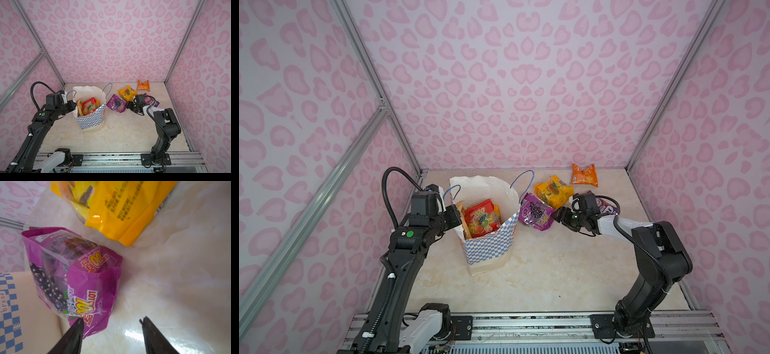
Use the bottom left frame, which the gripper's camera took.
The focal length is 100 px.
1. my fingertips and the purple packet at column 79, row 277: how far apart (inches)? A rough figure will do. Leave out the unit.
2
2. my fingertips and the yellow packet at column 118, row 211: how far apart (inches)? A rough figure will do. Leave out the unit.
4
